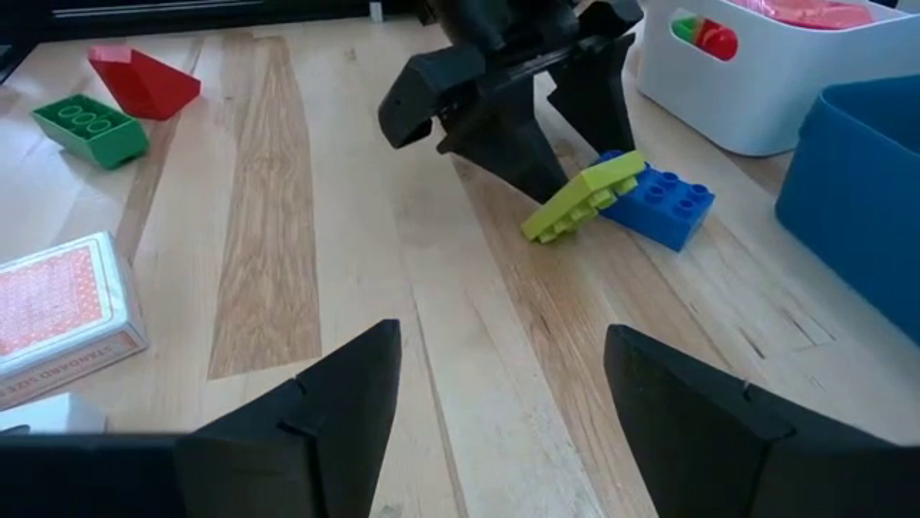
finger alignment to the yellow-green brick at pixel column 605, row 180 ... 57mm to the right, 13mm up
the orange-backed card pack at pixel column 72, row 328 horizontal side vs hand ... left
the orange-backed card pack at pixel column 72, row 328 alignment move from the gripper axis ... 164mm to the left, 34mm down
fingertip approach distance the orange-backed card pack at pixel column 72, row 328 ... 66mm
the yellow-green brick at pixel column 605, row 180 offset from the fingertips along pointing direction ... 123mm
